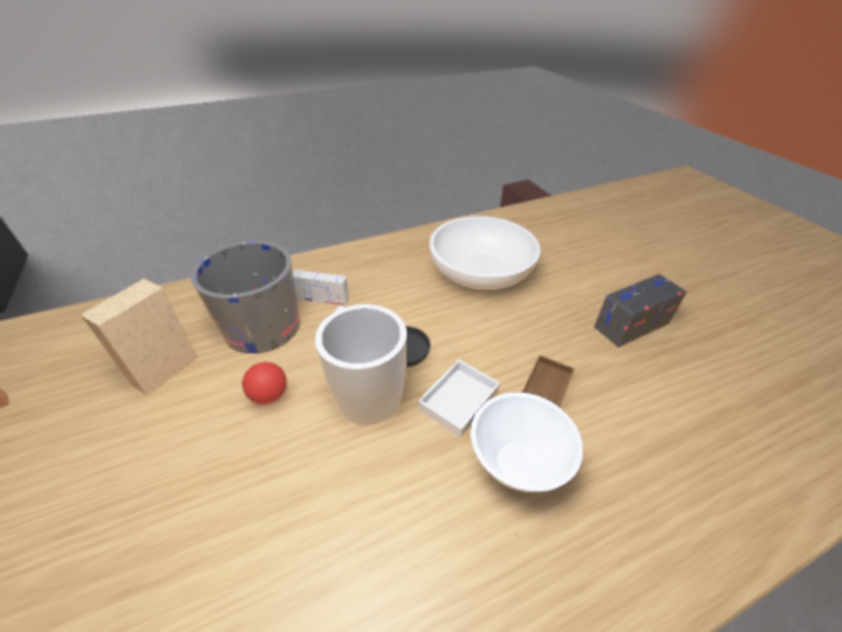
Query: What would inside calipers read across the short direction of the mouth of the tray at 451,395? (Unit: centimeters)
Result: 4.4
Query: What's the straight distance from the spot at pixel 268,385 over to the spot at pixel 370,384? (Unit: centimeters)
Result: 10.5
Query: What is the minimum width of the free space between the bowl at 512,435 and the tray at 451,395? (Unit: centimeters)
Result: 2.0
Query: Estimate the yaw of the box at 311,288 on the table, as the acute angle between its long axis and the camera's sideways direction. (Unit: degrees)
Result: 11
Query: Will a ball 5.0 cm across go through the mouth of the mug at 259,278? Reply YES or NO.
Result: YES
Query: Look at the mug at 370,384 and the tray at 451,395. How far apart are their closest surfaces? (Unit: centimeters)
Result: 1.7
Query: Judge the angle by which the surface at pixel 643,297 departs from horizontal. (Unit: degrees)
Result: 0
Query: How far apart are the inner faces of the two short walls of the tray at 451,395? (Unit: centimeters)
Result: 6.1
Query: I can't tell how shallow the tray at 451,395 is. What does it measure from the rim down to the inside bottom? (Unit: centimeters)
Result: 1.2
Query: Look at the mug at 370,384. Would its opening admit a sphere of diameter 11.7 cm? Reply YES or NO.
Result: NO
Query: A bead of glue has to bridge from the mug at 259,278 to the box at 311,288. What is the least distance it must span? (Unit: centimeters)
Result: 0.9
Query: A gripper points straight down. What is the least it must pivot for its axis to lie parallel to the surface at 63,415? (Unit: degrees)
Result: 90
